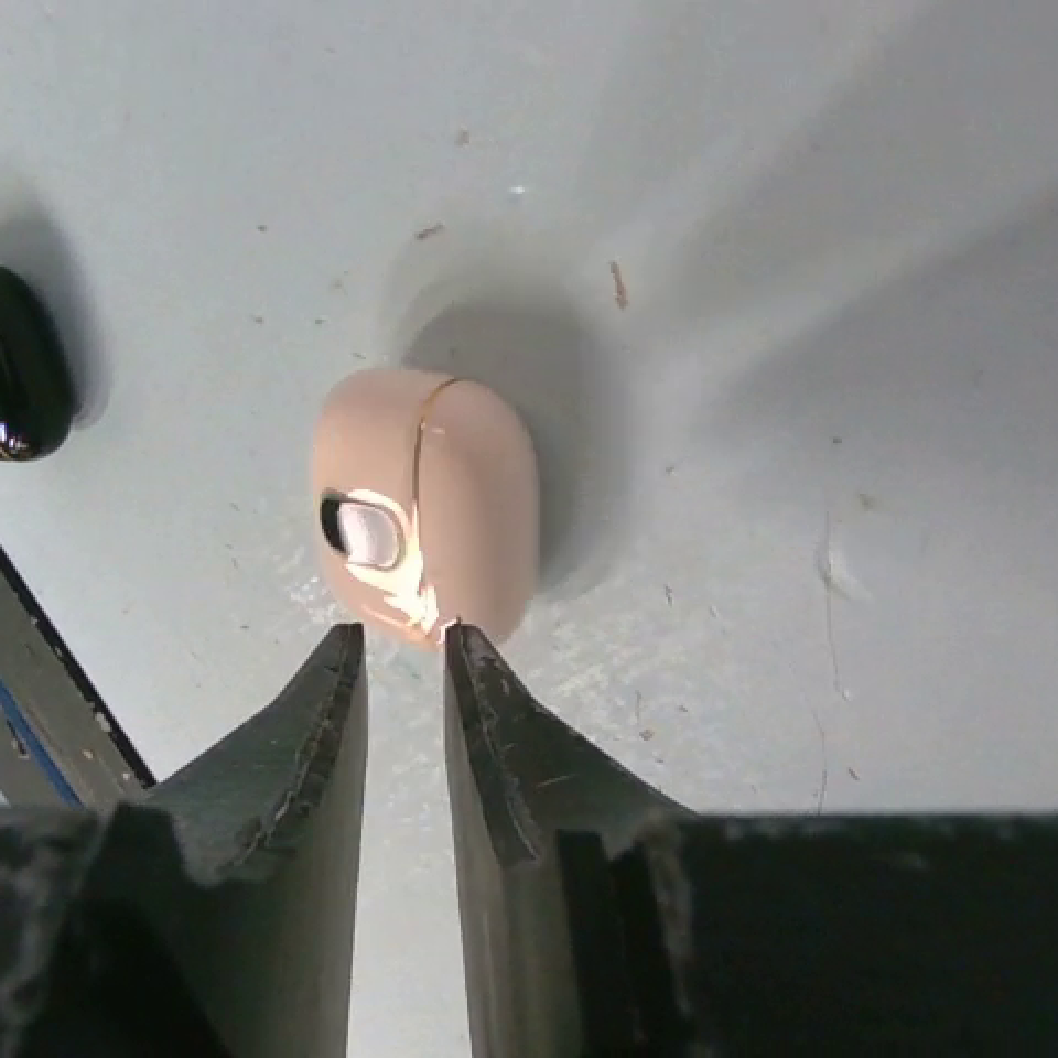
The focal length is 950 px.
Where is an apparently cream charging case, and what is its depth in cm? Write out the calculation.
Location: (424, 461)
Opposite edges: (424, 371), (424, 644)
Span in pixels = 644 − 371 = 273 px
Actual span ≈ 4.9 cm
Depth = focal length × actual span / span in pixels = 950 × 4.9 / 273 = 17.1 cm
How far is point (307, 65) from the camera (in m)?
0.169
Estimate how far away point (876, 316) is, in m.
0.127
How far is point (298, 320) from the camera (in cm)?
19.6
